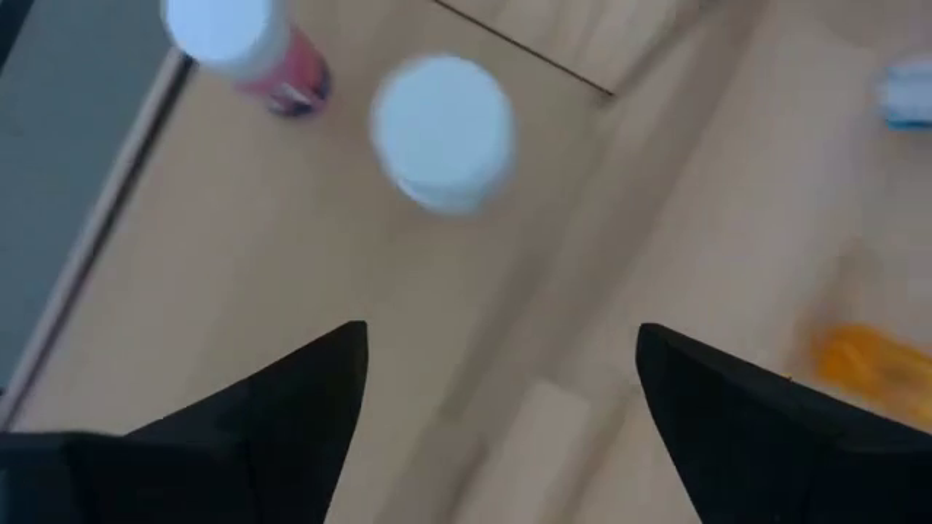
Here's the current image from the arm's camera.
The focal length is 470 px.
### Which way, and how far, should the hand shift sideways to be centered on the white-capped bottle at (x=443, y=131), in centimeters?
left by 1.8 centimeters

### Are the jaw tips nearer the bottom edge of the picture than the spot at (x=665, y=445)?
no

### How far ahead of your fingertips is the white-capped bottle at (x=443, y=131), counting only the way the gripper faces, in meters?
0.057 meters

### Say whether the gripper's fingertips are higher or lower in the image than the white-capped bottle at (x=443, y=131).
lower

